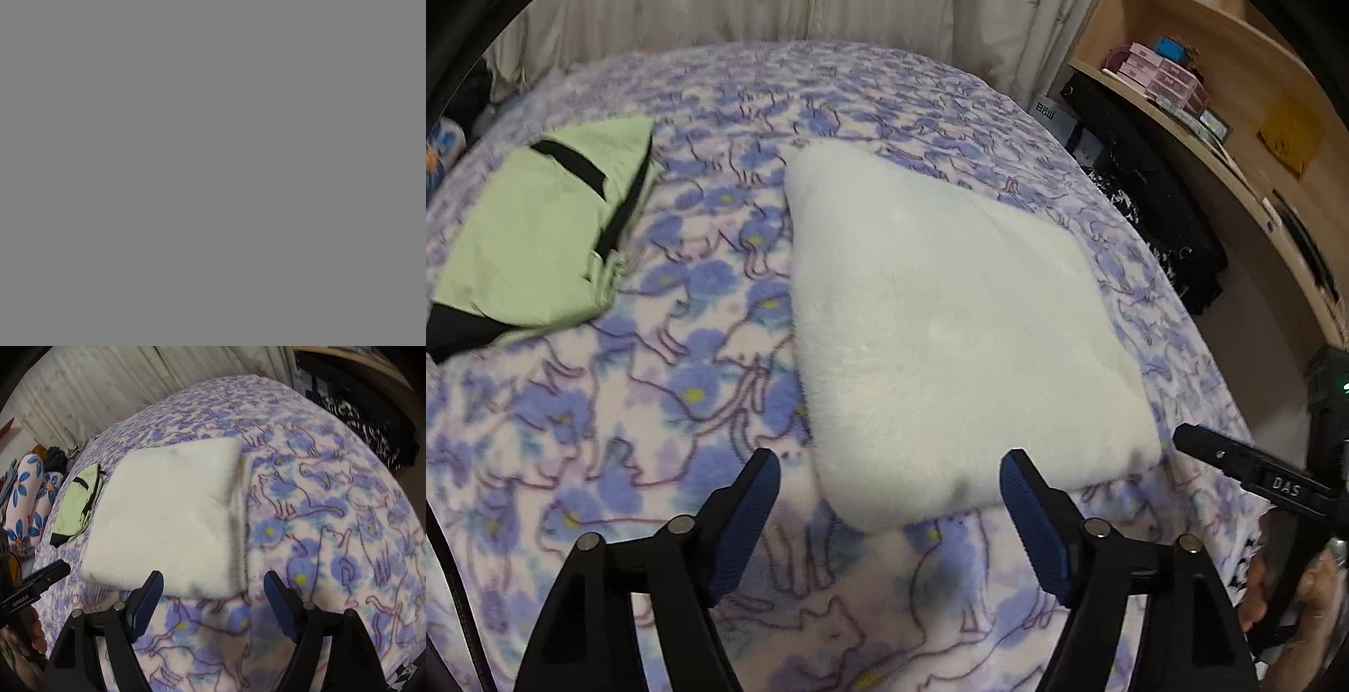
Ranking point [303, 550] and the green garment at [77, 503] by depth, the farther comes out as the green garment at [77, 503].
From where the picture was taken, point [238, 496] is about 0.227 m away.
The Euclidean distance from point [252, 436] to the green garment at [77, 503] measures 0.604 m.
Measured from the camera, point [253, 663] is 0.126 m away.
